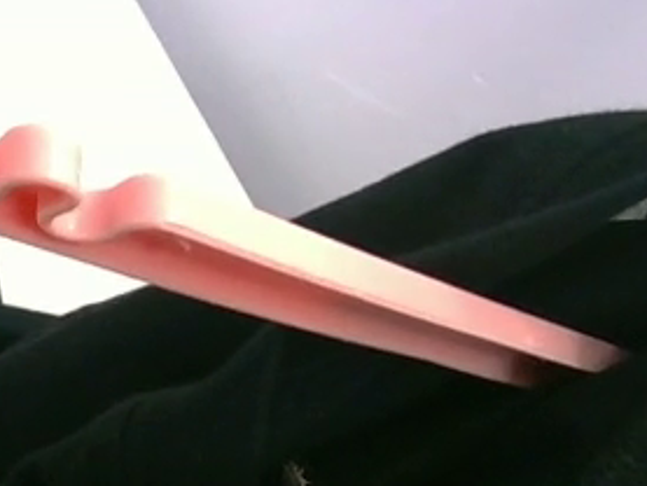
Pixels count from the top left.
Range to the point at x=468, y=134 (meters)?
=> Looks like 0.684 m.
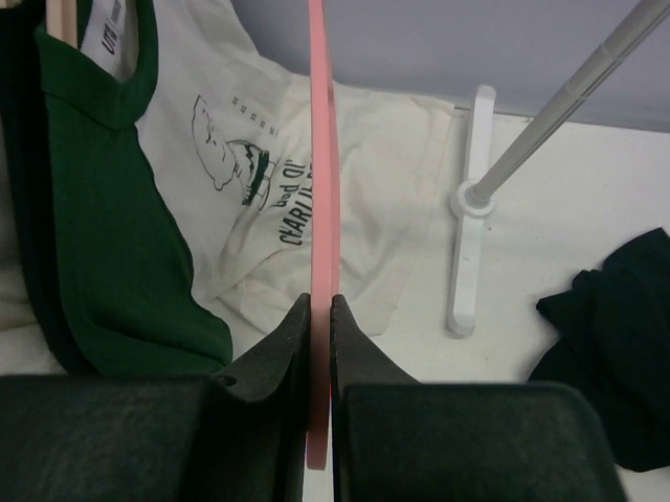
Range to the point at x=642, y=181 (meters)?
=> Looks like 0.649 m.
